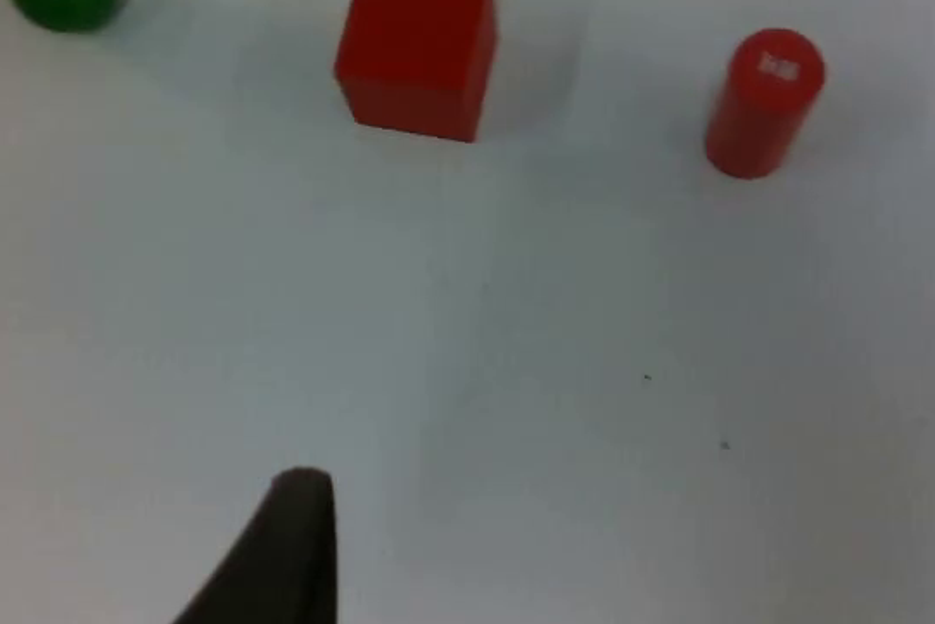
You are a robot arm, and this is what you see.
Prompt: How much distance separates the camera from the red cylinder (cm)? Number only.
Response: 33.7

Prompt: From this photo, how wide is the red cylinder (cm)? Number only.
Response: 2.9

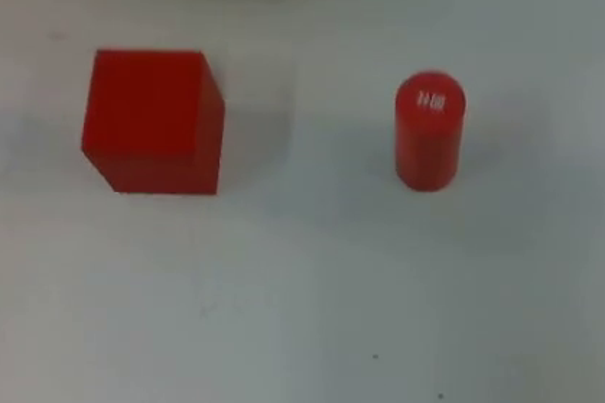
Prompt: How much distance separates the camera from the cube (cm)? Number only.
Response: 37.8

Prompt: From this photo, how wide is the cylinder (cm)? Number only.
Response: 2.7

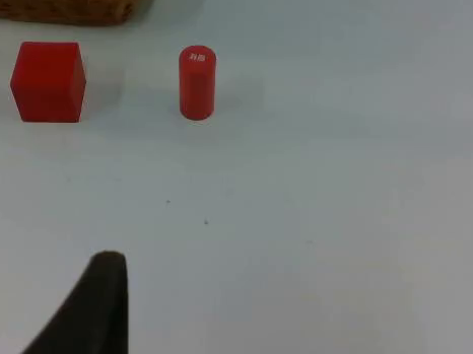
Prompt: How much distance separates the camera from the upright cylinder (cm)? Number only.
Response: 47.8

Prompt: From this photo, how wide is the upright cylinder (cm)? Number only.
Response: 2.9

